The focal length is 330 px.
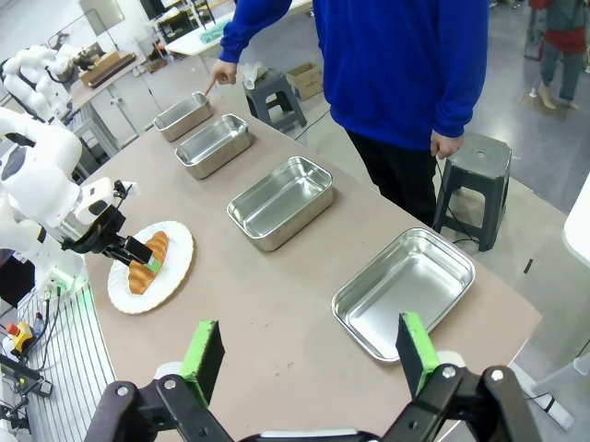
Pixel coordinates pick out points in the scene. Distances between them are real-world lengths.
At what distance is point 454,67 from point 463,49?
0.154ft

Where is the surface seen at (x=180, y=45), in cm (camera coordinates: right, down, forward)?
(-65.1, -102.7, 161.0)

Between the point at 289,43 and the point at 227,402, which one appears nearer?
the point at 227,402

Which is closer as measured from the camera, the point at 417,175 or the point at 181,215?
the point at 181,215

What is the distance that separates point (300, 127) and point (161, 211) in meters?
1.760

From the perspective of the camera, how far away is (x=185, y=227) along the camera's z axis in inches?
26.36

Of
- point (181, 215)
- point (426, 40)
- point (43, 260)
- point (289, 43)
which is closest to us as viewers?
point (426, 40)

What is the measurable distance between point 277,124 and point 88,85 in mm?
1349

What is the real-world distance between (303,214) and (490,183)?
90.8cm

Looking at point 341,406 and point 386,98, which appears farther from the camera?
point 386,98

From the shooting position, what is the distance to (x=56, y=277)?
2.783ft

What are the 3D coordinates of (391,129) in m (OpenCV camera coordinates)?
(0.244, -0.251, 0.803)

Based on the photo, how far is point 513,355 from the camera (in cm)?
36.0

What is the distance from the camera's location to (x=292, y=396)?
421mm

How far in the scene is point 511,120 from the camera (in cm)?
177.9

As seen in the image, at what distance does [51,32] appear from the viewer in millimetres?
3225

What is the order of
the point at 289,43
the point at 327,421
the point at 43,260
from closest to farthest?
the point at 327,421, the point at 43,260, the point at 289,43

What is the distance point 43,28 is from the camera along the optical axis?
311.7 centimetres

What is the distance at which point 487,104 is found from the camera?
6.346 ft

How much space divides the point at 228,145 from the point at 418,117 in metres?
0.459

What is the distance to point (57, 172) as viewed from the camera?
0.433 m

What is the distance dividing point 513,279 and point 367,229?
1066 mm

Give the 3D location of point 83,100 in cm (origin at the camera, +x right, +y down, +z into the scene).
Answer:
(-129.4, -77.4, 164.3)
